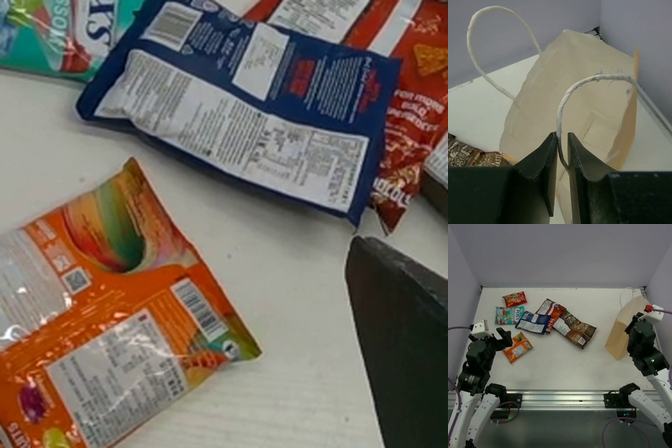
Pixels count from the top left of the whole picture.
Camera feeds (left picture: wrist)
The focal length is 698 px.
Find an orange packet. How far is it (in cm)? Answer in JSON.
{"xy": [84, 336], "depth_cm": 35.4}
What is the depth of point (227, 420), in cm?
38.2
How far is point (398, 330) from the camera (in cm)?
11.5
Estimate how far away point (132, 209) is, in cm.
41.0
